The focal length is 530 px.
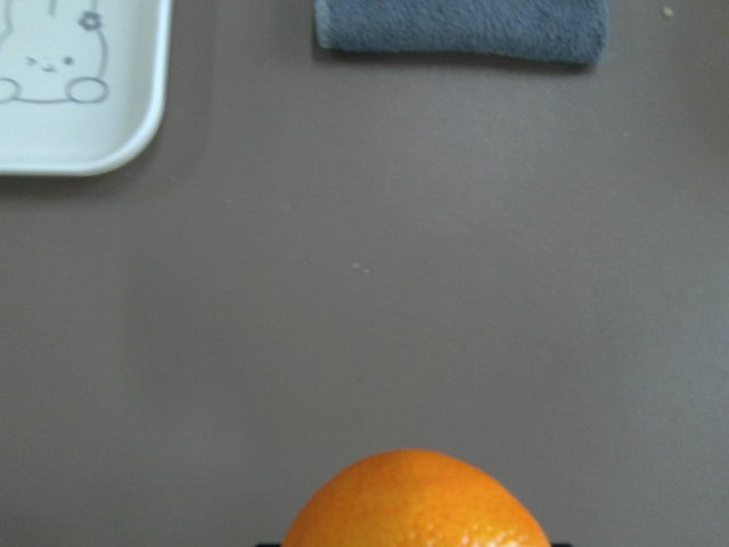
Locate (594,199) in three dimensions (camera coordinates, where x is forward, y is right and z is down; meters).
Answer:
(0.220, 0.095, -0.030)

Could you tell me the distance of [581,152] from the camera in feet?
0.732

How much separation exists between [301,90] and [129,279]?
0.363ft

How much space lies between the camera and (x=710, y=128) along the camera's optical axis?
0.222m

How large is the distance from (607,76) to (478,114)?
58mm

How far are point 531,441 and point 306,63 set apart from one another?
0.610 feet

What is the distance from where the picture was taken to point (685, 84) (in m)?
0.225

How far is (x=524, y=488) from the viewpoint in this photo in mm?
205

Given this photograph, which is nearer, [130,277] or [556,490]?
[556,490]

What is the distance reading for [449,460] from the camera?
0.467 ft

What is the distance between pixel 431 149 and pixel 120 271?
0.143m

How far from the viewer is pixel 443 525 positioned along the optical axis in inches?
4.72

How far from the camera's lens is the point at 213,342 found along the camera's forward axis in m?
0.219

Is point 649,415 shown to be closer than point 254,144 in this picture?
Yes

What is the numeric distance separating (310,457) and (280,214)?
10.1 cm

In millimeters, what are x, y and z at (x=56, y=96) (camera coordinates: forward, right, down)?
(236, -139, -79)

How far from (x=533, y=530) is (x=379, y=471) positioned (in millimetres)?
41

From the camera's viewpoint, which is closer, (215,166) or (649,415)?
(649,415)

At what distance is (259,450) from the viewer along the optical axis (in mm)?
212

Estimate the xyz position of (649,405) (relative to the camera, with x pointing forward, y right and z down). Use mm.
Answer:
(208, 112, 53)

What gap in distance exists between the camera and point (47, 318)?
224mm
